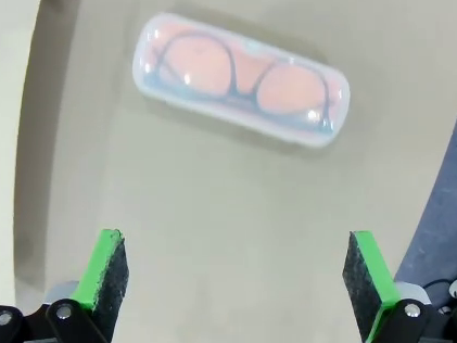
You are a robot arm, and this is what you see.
How wide is the pink case from the gripper's point of view, in centimetres? Answer: My estimate is 6.4 centimeters.
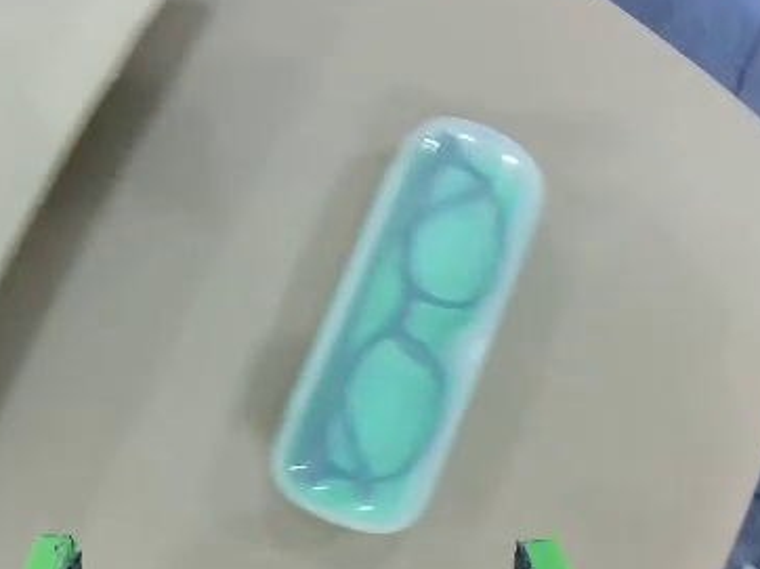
How wide is the mint case from the gripper's point of view, in centimetres? Answer: My estimate is 6.8 centimeters.
